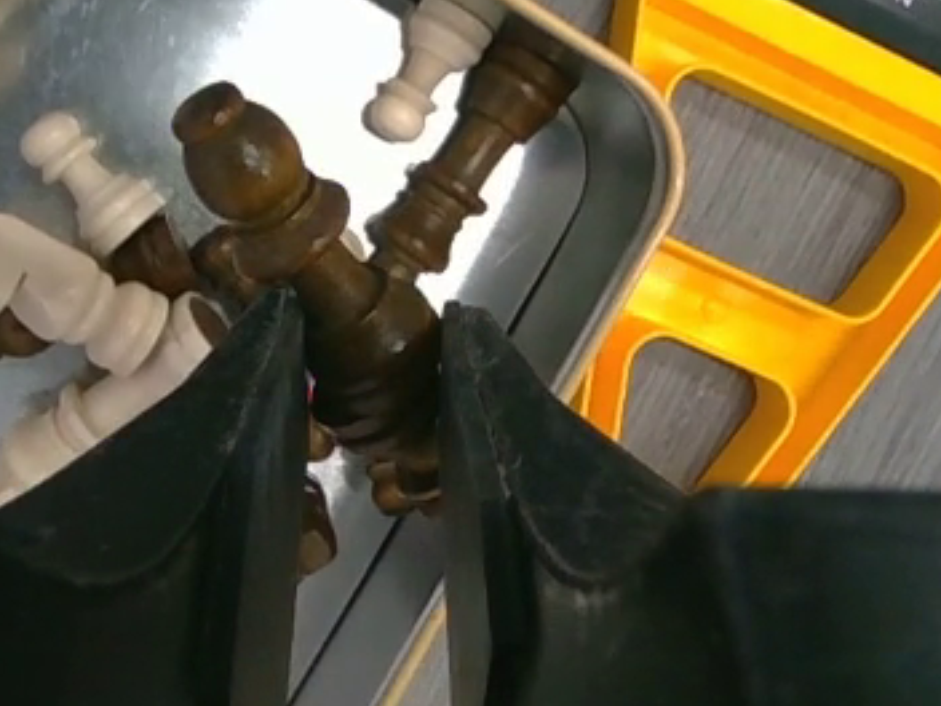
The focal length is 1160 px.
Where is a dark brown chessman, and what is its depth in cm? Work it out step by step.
Pixel: (375, 330)
Endpoints: (183, 105), (432, 442)
Apparent size = √((432 − 183)² + (442 − 105)²) = 419 px
Real size ≈ 5.1 cm
Depth = focal length × real size ÷ apparent size = 1160 × 5.1 ÷ 419 = 14.1 cm
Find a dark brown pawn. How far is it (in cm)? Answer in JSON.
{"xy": [517, 86], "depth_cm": 22.2}
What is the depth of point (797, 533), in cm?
3.5
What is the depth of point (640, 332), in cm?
23.6
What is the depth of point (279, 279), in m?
0.128
